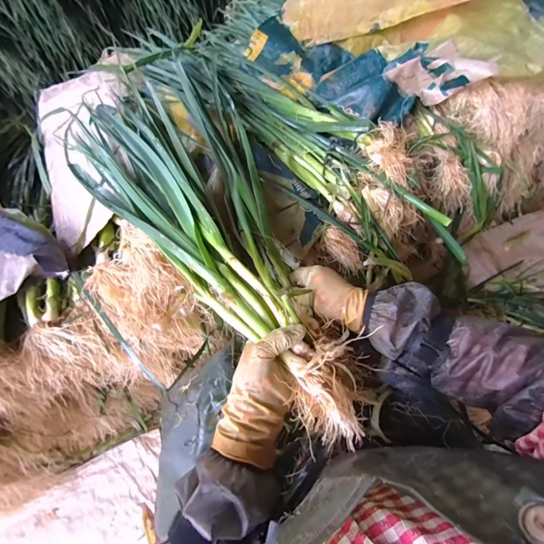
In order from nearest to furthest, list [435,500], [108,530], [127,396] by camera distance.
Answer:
[435,500] < [127,396] < [108,530]

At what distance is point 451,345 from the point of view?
325 mm

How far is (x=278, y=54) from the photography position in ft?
2.180

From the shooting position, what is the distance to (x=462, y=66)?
480 millimetres

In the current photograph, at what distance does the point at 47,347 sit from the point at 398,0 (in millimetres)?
847

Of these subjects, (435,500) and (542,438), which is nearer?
(435,500)

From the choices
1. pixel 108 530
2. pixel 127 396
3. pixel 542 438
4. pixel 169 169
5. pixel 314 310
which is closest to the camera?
pixel 542 438

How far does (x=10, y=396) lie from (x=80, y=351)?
108 mm

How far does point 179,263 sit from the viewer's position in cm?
41.8

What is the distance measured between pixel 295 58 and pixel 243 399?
2.175 ft

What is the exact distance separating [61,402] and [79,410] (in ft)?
0.222

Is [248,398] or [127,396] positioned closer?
[248,398]

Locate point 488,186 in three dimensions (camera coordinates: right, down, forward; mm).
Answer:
(416, -163, 568)

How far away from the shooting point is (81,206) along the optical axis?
56.9 centimetres

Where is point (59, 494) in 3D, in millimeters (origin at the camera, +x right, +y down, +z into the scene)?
(-470, 497, 750)

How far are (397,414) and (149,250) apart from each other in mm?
409

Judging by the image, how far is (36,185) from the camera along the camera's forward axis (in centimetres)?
63.9

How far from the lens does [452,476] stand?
228 mm

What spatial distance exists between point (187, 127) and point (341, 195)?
0.330 meters

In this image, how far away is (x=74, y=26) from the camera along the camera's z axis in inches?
40.84

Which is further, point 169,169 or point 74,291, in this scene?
point 74,291

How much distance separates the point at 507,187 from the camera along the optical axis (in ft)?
2.026

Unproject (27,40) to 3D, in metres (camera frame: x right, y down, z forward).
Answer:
(-0.758, -0.726, 1.027)
